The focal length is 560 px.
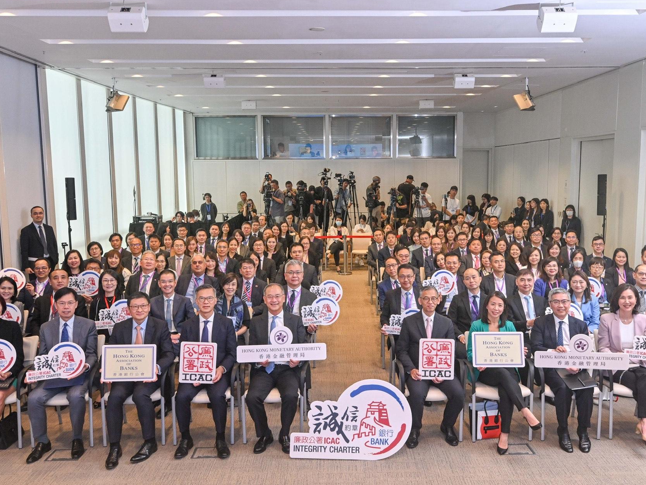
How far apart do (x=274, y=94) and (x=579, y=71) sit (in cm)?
649

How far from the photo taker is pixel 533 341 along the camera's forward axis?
186 inches

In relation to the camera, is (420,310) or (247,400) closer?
(247,400)

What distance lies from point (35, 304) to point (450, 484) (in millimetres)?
4145

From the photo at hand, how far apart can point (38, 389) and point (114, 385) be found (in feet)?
1.97

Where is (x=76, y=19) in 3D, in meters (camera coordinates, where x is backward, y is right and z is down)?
(-6.31, -2.76, -2.51)

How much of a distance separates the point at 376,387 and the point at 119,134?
10856 mm

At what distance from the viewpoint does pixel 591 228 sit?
11.3 m

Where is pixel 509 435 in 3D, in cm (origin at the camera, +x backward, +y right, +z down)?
(-473, 157, 162)

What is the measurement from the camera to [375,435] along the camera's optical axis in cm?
431

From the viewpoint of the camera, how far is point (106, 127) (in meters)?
12.3

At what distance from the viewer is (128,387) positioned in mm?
4485

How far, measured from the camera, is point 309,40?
739 cm

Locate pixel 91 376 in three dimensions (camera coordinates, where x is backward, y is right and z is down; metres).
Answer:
(-4.56, -1.85, 1.07)

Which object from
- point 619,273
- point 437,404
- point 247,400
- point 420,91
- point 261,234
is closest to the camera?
point 247,400

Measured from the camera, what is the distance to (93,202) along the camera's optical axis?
1172cm

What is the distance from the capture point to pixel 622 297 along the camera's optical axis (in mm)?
4682

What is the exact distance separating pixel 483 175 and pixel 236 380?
15863mm

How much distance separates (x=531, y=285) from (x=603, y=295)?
1446 millimetres

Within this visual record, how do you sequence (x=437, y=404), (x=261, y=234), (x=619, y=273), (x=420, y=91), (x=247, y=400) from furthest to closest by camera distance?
(x=420, y=91) > (x=261, y=234) > (x=619, y=273) > (x=437, y=404) > (x=247, y=400)

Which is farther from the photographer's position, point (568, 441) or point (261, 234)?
point (261, 234)

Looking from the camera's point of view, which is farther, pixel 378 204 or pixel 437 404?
pixel 378 204

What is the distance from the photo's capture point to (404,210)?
50.3 ft
